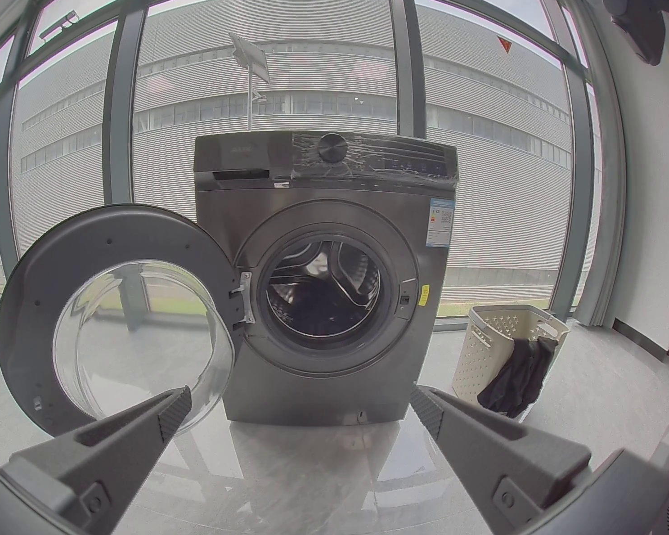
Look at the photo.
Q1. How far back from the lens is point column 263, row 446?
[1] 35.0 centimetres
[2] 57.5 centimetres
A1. 2

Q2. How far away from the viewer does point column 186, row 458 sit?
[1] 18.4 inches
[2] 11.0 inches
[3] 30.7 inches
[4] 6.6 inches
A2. 1

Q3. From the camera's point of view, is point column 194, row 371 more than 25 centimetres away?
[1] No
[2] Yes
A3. 2

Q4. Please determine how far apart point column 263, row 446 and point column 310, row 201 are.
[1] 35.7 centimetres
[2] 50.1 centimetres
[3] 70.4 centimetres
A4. 3

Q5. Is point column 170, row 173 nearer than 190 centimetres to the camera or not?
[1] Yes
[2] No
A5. 1

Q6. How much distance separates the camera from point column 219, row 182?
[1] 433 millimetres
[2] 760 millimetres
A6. 1

